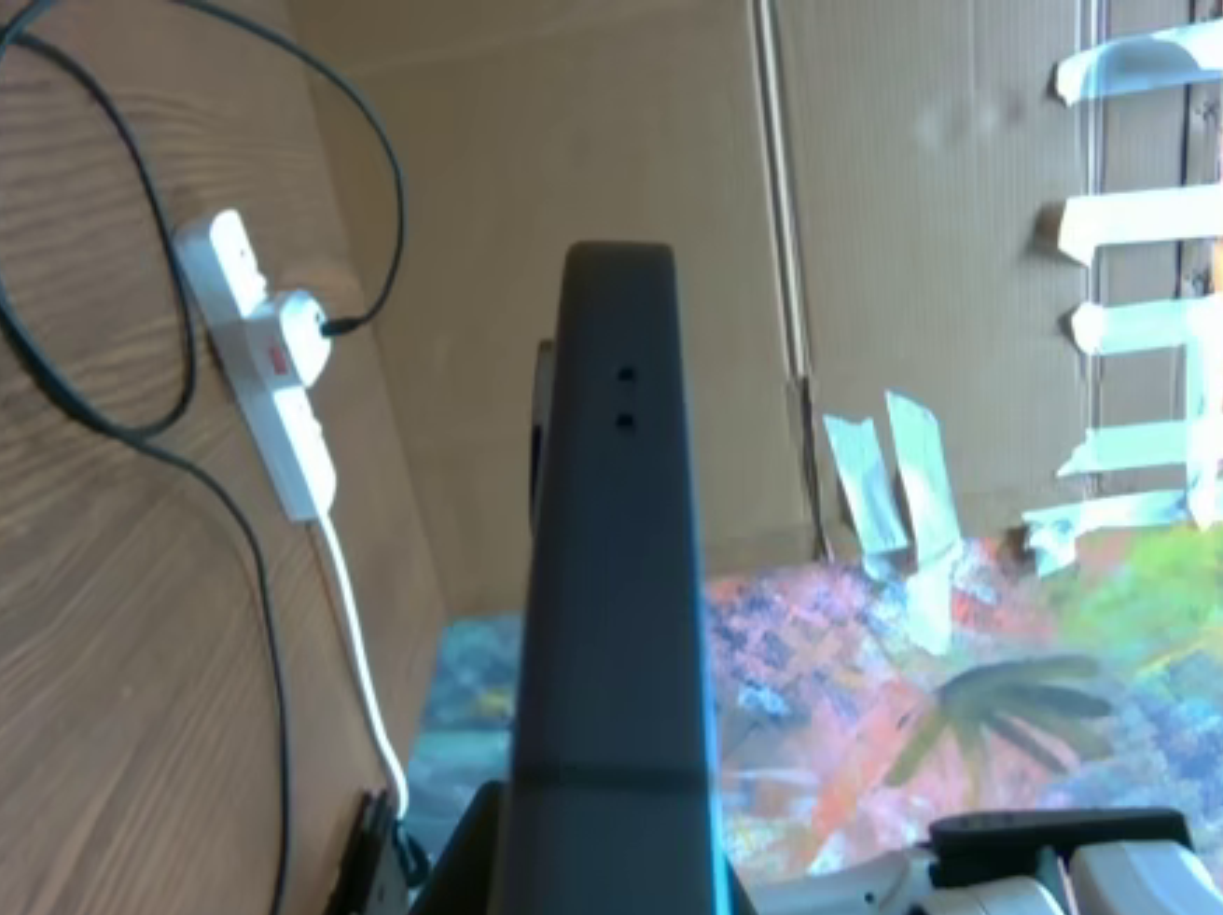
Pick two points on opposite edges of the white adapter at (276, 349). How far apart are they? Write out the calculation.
Actual span ≈ 19.9 cm
Opposite edges: (221, 214), (335, 491)
Apparent span = √((335 − 221)² + (491 − 214)²) = 300 px
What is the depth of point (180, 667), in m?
0.447
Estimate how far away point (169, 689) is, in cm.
43.2
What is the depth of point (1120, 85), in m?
0.865
